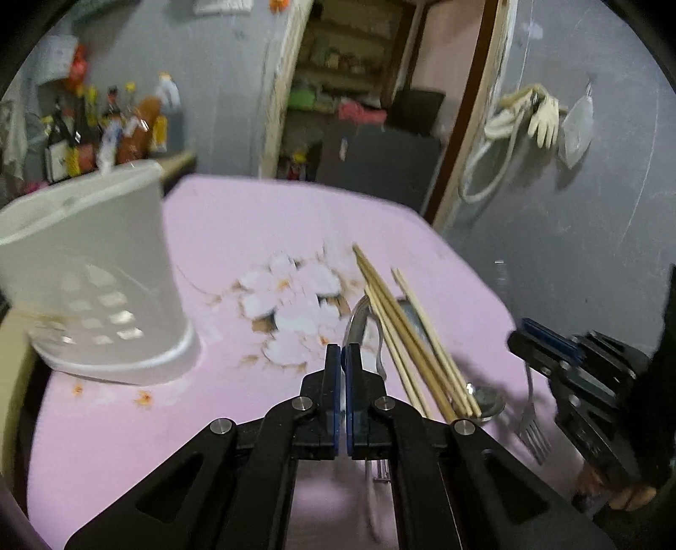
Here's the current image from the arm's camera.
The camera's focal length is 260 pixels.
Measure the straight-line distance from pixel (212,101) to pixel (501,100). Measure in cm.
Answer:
Somewhere around 95.1 cm.
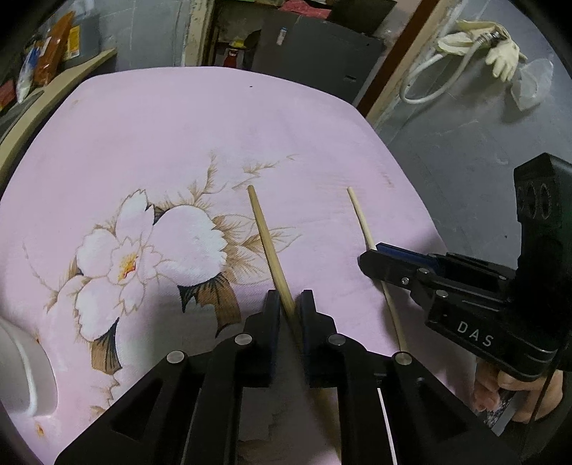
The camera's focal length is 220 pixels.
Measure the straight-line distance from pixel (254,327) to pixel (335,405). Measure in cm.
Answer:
Somewhere around 7.3 cm.
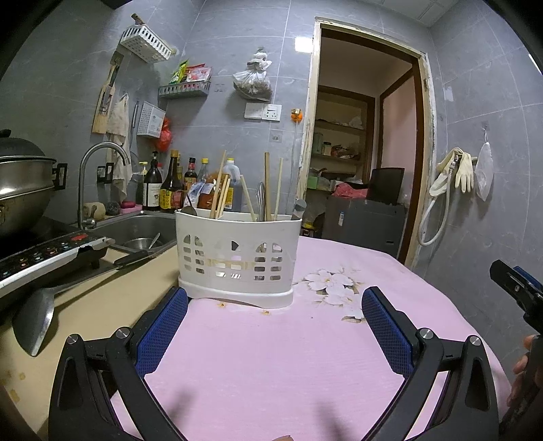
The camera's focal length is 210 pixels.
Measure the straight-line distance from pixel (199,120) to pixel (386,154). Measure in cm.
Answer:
Somewhere around 171.1 cm.
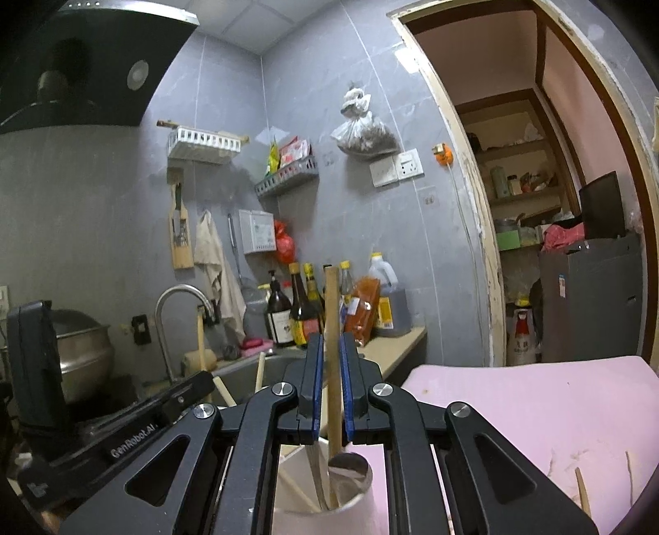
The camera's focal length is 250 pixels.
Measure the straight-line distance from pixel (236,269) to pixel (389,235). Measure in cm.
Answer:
Somewhere around 53.7 cm.
